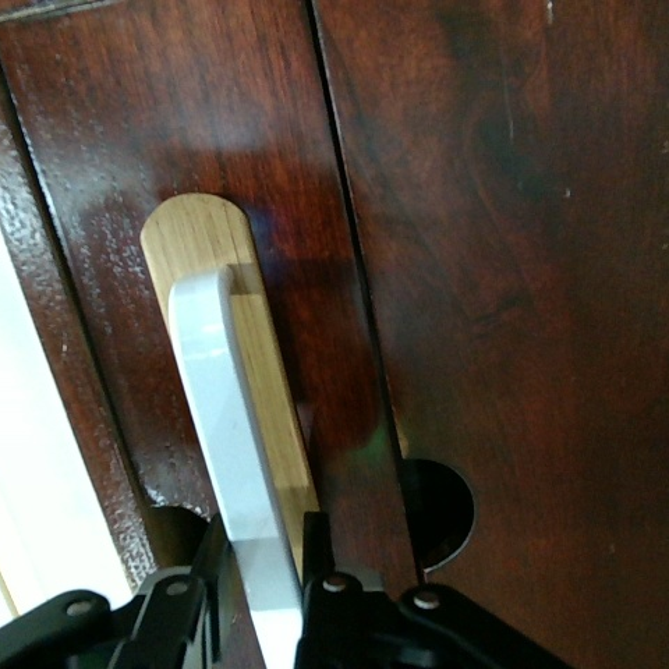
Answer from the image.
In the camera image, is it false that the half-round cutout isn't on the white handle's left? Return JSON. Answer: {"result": "no"}
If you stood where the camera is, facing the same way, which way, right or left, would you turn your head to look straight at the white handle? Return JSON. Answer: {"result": "left"}
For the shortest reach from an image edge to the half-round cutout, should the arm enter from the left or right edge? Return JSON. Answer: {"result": "right"}
